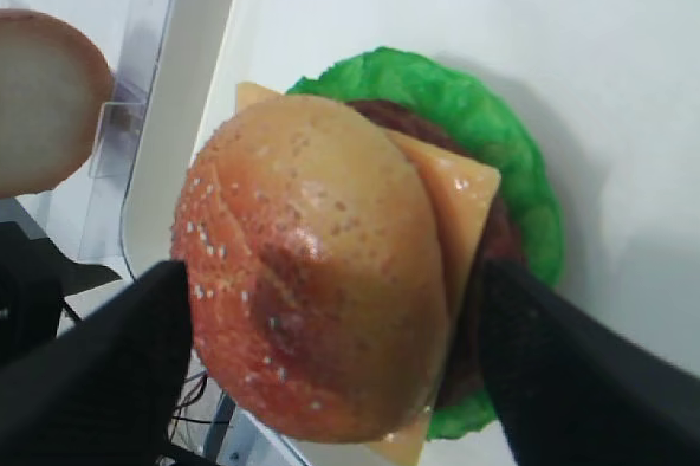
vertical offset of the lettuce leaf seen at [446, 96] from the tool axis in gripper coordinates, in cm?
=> 2.8cm up.
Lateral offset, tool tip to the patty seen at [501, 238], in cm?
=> 4.4cm right.
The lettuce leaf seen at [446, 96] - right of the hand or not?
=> Yes.
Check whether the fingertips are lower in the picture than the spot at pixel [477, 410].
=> No.
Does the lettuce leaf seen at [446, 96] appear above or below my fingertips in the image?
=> Above.
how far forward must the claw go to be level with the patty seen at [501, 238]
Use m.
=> 0.031m.
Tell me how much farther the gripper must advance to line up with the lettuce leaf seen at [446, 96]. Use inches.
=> 2.5in.
